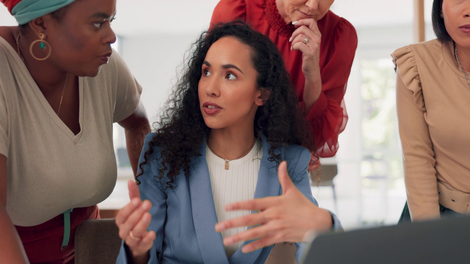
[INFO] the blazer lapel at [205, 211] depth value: 1.50m
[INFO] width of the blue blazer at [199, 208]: 0.44m
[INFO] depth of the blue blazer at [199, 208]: 1.50m
